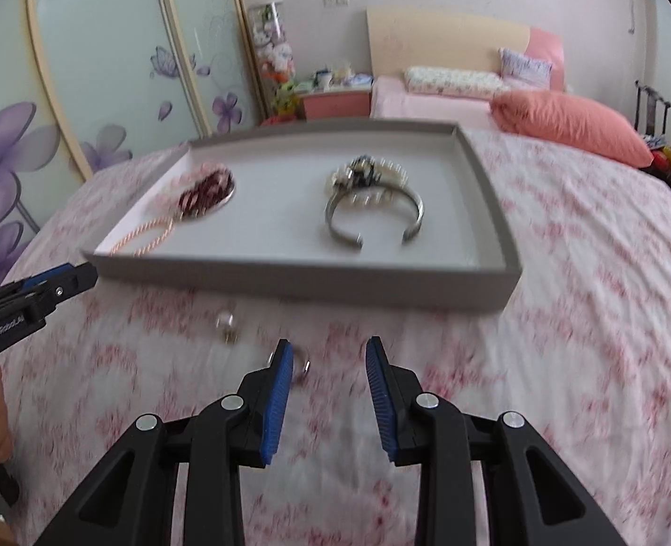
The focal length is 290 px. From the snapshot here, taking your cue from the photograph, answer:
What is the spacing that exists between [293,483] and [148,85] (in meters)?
1.485

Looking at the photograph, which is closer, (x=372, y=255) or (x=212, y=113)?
(x=372, y=255)

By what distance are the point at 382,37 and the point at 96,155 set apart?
181.8cm

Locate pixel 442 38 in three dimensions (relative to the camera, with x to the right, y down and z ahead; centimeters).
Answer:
(73.3, -157.8, 138.5)

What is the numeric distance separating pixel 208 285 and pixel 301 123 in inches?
8.25

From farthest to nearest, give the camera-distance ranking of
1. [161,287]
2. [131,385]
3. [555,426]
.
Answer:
1. [161,287]
2. [131,385]
3. [555,426]

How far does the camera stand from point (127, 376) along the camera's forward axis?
0.140 m

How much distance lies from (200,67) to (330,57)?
3.141 ft

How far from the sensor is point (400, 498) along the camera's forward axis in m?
0.091

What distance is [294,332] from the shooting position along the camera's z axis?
15.3cm

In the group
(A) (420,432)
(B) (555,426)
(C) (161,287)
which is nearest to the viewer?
(A) (420,432)

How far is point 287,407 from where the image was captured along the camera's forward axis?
0.125 meters

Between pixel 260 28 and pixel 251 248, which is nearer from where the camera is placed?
pixel 251 248

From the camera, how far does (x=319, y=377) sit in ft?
0.442

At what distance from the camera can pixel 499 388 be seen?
11.7 centimetres

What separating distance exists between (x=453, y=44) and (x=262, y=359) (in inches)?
86.51

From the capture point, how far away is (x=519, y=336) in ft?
0.437

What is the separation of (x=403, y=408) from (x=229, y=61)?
2.103 metres

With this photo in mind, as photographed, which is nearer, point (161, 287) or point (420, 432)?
point (420, 432)

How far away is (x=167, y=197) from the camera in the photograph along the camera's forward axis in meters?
0.262

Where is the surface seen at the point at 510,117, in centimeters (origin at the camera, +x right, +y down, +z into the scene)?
(77.5, -68.3, 98.0)

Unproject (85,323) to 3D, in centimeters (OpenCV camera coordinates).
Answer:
(-20.7, 4.2, 17.2)

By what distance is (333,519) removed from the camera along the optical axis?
0.288 feet
